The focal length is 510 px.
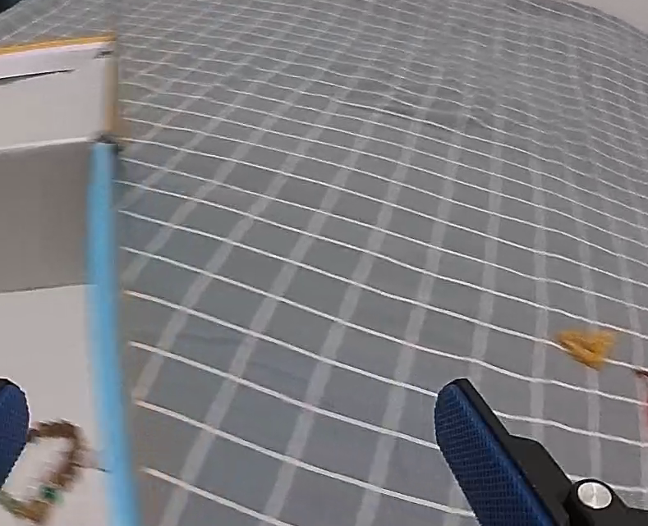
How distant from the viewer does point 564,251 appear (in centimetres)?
44.5

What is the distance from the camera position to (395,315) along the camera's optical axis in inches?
14.01

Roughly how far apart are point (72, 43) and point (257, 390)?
0.385 metres

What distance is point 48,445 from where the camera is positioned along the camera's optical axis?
242mm

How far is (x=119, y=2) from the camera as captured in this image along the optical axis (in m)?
0.746

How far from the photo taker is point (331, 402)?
11.72 inches

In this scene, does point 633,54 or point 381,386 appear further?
point 633,54

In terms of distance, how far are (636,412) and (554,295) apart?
0.406 ft

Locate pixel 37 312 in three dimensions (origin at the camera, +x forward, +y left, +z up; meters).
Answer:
(0.302, 0.192, -0.035)

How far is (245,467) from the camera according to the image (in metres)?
0.260

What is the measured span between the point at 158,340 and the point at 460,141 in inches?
16.26

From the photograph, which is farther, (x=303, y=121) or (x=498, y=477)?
(x=303, y=121)

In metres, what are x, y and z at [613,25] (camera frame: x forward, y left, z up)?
(0.891, -0.661, 0.499)

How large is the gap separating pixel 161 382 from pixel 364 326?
13.9 centimetres

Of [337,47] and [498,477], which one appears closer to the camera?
[498,477]

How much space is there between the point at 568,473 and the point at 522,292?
15.8 cm

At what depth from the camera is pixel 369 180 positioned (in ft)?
1.552

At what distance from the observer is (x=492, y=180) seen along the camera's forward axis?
51.1 cm

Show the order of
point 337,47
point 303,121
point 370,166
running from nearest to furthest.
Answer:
point 370,166 → point 303,121 → point 337,47

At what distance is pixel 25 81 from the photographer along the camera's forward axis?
1.358 ft

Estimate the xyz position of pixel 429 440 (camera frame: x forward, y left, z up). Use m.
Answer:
(0.288, -0.066, -0.106)

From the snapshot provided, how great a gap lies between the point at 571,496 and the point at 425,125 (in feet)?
1.794

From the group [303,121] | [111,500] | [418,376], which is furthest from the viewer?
[303,121]
